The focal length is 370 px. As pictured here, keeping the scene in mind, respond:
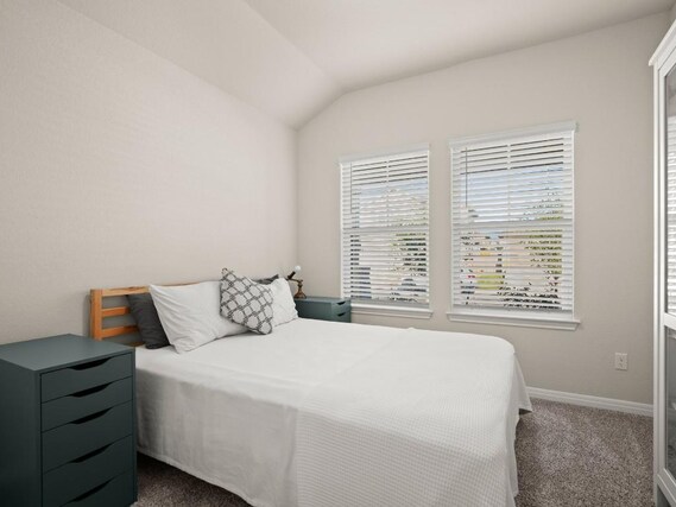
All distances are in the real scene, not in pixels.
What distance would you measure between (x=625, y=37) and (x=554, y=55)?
17.3 inches

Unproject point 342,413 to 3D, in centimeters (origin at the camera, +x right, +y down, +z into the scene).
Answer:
(2, 61, 142)

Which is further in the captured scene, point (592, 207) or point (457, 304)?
point (457, 304)

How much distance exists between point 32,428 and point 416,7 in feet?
10.2

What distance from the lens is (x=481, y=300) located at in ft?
10.6

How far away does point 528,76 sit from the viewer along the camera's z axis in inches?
119

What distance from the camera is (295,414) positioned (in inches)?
58.7

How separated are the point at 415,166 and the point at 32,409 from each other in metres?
3.17

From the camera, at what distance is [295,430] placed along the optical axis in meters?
1.47

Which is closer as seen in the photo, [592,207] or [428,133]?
[592,207]

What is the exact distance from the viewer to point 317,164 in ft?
13.1

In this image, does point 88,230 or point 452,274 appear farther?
point 452,274

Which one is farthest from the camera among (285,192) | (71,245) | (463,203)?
(285,192)

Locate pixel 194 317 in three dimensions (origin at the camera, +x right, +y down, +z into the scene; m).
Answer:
(-0.90, 0.40, 2.32)

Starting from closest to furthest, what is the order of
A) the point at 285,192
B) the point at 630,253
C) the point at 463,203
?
the point at 630,253 < the point at 463,203 < the point at 285,192

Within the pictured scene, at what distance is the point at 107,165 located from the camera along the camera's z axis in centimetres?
230

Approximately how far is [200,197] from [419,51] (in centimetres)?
215

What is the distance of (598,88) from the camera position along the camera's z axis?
110 inches

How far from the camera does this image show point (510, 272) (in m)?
3.11

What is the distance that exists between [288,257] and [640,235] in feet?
9.72

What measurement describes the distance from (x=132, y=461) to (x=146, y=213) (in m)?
1.53

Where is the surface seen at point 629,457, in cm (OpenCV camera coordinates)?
(162, 114, 211)

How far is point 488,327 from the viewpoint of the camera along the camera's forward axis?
3.17 metres
